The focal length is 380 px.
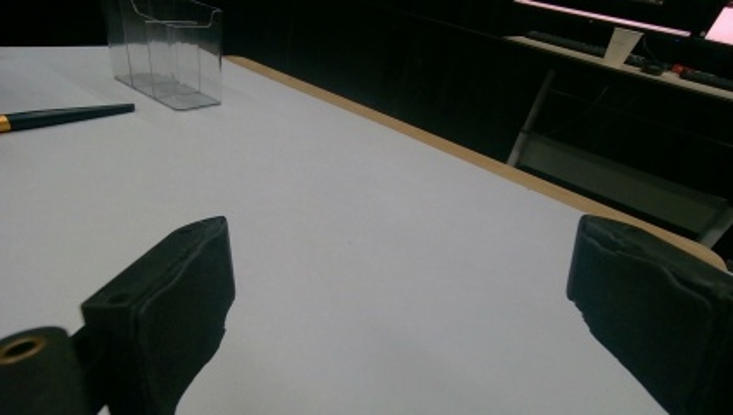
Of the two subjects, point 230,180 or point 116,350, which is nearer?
point 116,350

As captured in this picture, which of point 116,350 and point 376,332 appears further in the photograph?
point 376,332

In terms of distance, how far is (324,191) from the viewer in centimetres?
32.8

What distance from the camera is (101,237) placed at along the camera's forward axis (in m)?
0.228

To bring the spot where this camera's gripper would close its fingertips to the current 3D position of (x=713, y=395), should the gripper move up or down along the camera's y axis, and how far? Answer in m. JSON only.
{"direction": "down", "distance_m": 0.023}

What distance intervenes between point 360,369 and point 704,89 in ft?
4.186

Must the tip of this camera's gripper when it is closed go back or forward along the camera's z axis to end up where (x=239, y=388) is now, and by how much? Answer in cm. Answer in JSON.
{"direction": "forward", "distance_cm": 5.7}

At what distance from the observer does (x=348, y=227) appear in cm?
28.9

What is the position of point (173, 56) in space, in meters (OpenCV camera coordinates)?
(-0.194, -0.153, 0.378)

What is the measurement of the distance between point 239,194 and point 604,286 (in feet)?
0.874

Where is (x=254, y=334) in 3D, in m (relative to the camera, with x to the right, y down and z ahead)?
(-0.057, 0.066, 0.194)

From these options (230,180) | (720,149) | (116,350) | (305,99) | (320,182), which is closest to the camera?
(116,350)

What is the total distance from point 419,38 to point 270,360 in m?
1.563

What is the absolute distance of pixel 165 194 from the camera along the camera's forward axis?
277mm

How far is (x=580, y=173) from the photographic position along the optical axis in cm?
159.2

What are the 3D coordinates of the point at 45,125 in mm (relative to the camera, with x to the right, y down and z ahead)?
(-277, -71, 323)

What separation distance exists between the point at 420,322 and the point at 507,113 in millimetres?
1593

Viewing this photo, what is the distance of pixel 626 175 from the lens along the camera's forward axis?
1499mm

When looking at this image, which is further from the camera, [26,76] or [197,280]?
[26,76]

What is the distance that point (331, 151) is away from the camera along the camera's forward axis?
0.399 m

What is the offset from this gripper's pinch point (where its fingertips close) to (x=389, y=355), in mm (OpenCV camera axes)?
(4, 73, 88)

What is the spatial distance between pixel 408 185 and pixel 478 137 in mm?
1467

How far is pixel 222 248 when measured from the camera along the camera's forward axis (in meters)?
0.084

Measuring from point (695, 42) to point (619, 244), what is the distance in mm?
1660

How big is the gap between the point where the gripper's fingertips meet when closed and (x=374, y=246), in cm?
16.6

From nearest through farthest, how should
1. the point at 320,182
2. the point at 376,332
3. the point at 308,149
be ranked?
1. the point at 376,332
2. the point at 320,182
3. the point at 308,149

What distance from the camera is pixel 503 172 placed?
49.0cm
